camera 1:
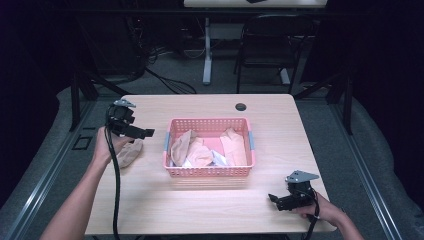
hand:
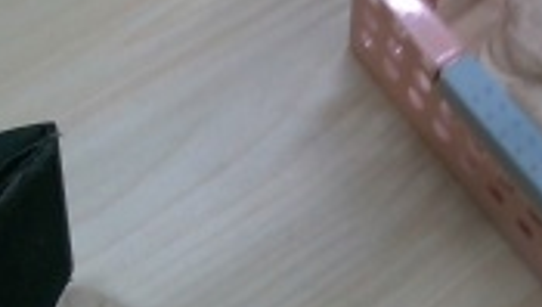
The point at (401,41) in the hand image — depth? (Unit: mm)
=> Roughly 226 mm.
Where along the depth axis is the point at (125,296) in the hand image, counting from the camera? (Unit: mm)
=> 246 mm from the camera.
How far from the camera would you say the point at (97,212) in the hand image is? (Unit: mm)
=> It's roughly 258 mm from the lens.
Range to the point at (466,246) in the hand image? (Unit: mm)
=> Estimated at 248 mm.
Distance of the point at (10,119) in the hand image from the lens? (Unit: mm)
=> 272 mm, roughly.
